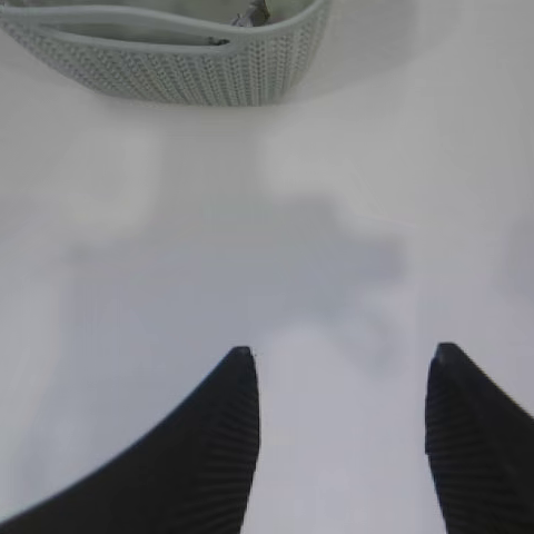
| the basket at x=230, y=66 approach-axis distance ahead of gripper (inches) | 5.6 |
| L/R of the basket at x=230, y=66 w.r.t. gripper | left |
